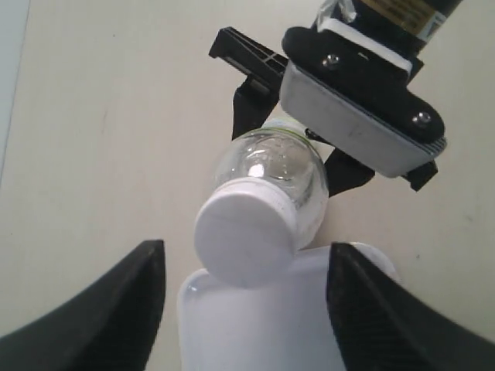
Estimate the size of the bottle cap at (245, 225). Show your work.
Real span ~ 4.3 cm
Edge pixels: (245, 178), (245, 287)
Apparent span = 287 - 178 = 109 px
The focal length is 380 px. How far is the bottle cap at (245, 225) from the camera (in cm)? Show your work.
Depth = focal length * real span / apparent span = 380 * 4.3 / 109 = 15.0 cm
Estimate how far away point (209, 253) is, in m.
0.15
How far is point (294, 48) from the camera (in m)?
0.17
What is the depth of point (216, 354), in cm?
33.4
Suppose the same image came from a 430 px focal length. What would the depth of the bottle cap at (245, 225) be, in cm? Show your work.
Depth = focal length * real span / apparent span = 430 * 4.3 / 109 = 17.0 cm
